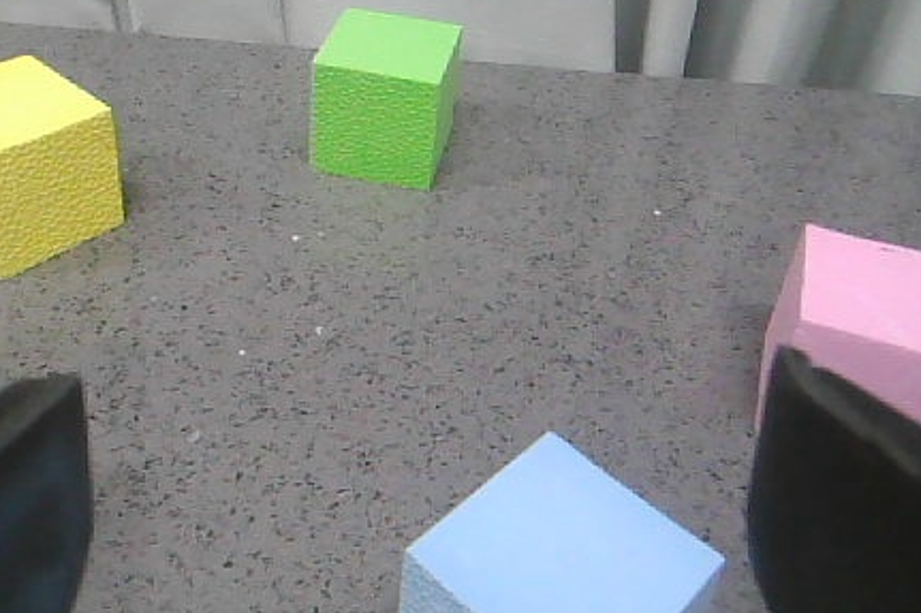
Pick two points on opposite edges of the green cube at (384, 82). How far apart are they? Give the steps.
Actual size: about 8.1 cm
Edges: (369, 178), (396, 16)
Size in the image = sqrt((396 - 369)^2 + (178 - 16)^2) = 164 px
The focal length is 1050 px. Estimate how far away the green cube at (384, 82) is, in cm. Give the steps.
Distance = focal length * actual size / size in the image = 1050 * 8.1 / 164 = 51.9 cm
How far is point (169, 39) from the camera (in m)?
0.61
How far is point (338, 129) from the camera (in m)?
0.49
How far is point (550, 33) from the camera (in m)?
0.61
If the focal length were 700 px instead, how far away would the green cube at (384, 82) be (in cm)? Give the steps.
Distance = focal length * actual size / size in the image = 700 * 8.1 / 164 = 34.6 cm
